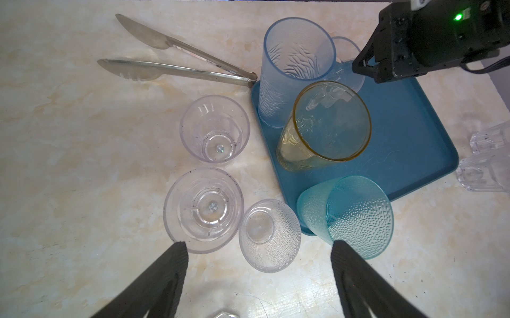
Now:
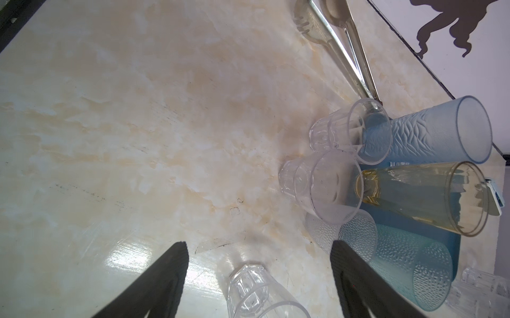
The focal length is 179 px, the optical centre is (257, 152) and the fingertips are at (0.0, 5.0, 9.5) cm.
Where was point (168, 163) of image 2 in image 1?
[72, 293]
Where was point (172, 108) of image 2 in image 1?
[51, 243]
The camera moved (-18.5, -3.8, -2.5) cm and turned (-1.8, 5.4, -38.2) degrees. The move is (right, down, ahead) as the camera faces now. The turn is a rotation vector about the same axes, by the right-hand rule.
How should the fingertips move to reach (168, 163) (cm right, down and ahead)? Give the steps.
Match in image 1: (72, 293)
Lens distortion: small
With the camera's turn undone = (72, 293) rotated by (1.8, -5.4, 38.2) degrees = (-18, 137)
Shift in x = -18 - 168 = -186 px
Pixels from centre = -18 - 257 = -275 px
Depth = (focal length * move right - pixels from centre * move ahead) / shift = (179 * (-18.5) - (-275) * (-2.5)) / (-186) = (-3311.5 - 687.5) / (-186) = -3999 / (-186) = 21.5 cm
Right of the camera = (x - centre x) * depth / focal length = (168 - 257) * 21.5 / 179 = -10.7 cm
Down from the camera = (y - centre y) * depth / focal length = (163 - 152) * 21.5 / 179 = 1.3 cm
Offset = (right, down, depth) - fingertips = (-10.7, 1.3, 21.5) - (0.0, 5.0, 9.5) = (-10.7, -3.7, 12.0) cm
Between the fingers? no
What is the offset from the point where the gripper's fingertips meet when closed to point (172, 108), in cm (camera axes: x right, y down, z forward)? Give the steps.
Match in image 1: (51, 243)
Lens distortion: small
With the camera's turn undone = (51, 243) rotated by (1.8, -5.4, 38.2) degrees = (-5, 77)
Shift in x = -5 - 172 = -177 px
Pixels from centre = -5 - 257 = -262 px
Depth = (focal length * move right - pixels from centre * move ahead) / shift = (179 * (-18.5) - (-262) * (-2.5)) / (-177) = (-3311.5 - 655) / (-177) = -3966.5 / (-177) = 22.4 cm
Right of the camera ~ -10.6 cm
Down from the camera ~ -5.2 cm
Offset = (right, down, depth) - fingertips = (-10.6, -5.2, 22.4) - (0.0, 5.0, 9.5) = (-10.6, -10.2, 12.9) cm
Between the fingers? no
